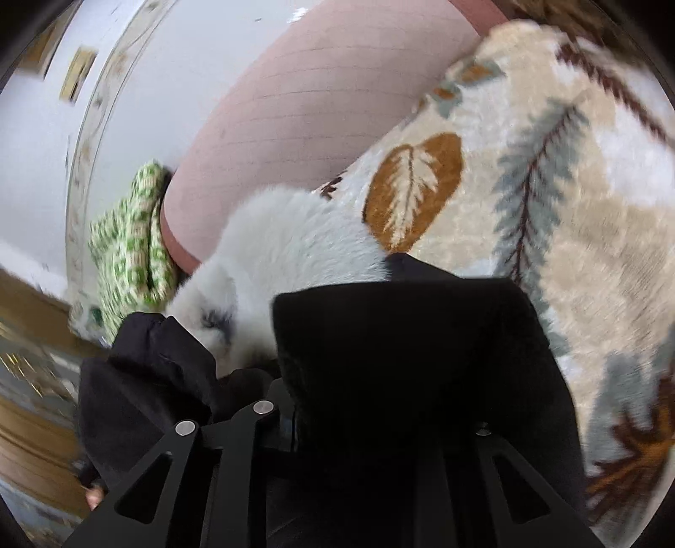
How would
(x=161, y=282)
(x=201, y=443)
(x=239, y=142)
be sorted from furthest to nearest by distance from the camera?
(x=161, y=282) → (x=239, y=142) → (x=201, y=443)

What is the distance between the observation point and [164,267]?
0.460 metres

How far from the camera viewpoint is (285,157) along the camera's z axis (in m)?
0.325

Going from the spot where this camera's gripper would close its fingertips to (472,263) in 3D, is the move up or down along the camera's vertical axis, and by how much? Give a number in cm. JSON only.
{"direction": "up", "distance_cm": 5.4}

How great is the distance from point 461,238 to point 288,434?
0.539 feet

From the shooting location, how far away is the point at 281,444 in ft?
0.216

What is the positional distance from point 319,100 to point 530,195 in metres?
0.278

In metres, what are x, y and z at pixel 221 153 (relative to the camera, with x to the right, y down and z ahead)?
(-0.174, -0.213, 0.336)

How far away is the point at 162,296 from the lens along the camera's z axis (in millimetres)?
435

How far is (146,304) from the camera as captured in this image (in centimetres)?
41.3

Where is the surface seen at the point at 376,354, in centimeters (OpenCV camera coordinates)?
(1.2, 1.7, 6.8)

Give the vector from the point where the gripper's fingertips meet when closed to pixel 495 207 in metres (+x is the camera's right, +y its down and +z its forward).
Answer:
(0.113, -0.095, 0.022)

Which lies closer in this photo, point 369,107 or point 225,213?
point 369,107

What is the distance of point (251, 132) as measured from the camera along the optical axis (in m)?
0.309

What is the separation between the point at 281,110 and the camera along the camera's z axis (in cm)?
28.6

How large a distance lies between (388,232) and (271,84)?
0.280 metres

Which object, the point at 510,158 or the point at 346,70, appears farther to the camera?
the point at 346,70

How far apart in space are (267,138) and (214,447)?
364 millimetres

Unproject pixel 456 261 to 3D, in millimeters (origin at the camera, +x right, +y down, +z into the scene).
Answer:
(85, -20, 164)

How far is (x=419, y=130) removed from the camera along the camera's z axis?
24.6 centimetres

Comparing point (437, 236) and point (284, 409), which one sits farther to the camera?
point (437, 236)

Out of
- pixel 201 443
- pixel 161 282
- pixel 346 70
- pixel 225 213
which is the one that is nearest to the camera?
pixel 201 443

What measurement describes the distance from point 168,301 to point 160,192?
0.286 m

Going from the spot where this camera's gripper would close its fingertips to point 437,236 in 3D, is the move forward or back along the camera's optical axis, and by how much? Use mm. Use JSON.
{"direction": "forward", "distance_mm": 54}

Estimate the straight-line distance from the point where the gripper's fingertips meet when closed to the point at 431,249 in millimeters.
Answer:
112

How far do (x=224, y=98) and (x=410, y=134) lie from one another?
341 millimetres

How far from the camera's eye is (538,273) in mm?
118
